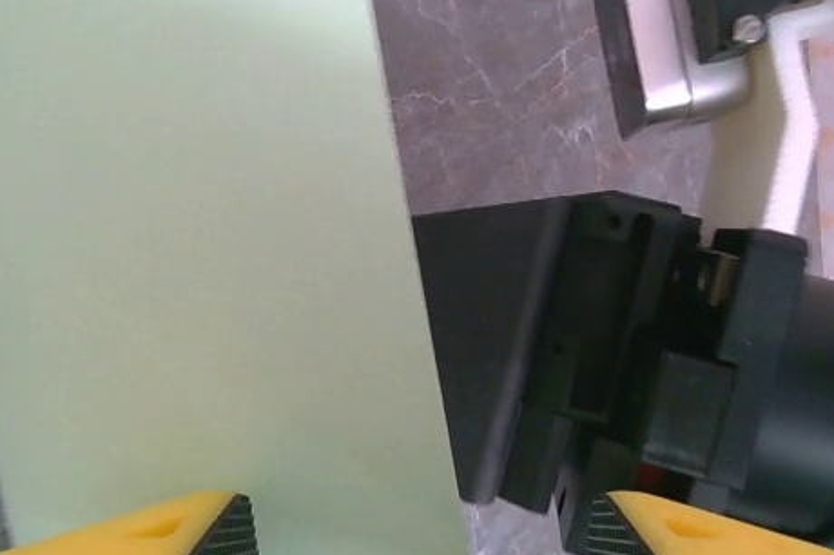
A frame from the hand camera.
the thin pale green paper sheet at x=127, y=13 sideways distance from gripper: Left 3.5 centimetres
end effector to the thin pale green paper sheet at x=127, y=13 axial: 1.9 centimetres
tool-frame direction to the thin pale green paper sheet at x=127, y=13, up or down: Up
